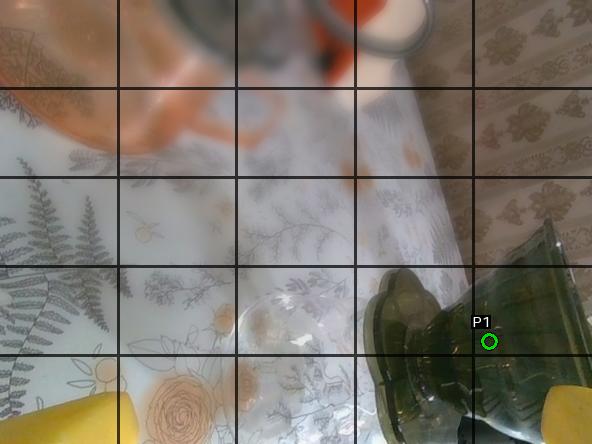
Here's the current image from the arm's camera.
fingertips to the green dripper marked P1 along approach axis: 5.4 centimetres
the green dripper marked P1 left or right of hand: right
